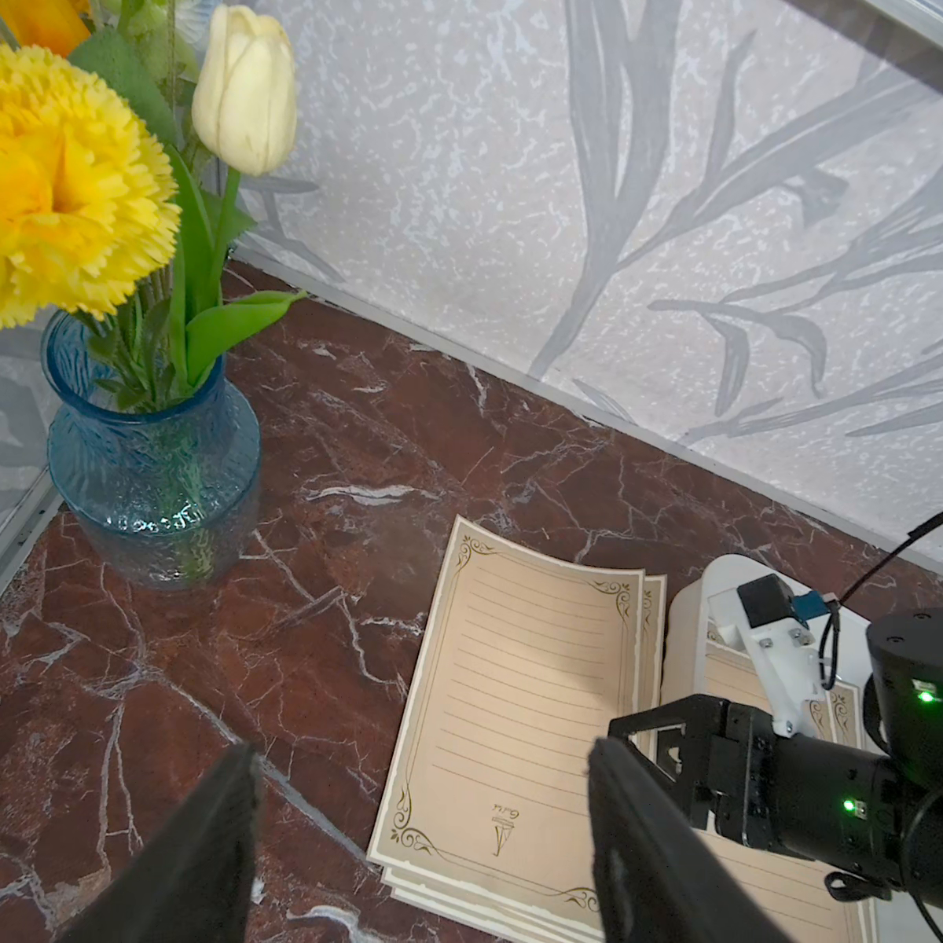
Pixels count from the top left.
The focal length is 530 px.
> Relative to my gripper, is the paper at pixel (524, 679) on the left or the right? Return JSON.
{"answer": "right"}
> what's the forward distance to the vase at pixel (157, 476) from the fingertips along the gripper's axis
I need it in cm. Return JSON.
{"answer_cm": 20}
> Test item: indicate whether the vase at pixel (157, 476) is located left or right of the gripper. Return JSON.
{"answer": "left"}
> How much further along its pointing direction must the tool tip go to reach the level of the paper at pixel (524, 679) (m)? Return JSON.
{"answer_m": 0.26}
